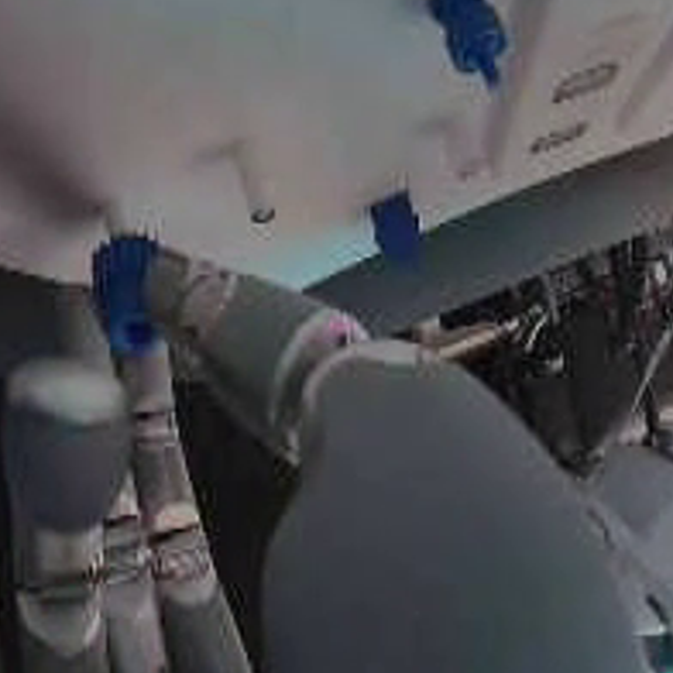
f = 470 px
pixel (x=434, y=60) depth	132 millimetres
depth to pixel (x=362, y=101)	140 millimetres
range to pixel (x=118, y=156)	116 millimetres
farther from lens, pixel (x=503, y=331) or pixel (x=640, y=310)	pixel (x=503, y=331)
nearer the camera, pixel (x=458, y=46) or pixel (x=166, y=173)	pixel (x=458, y=46)
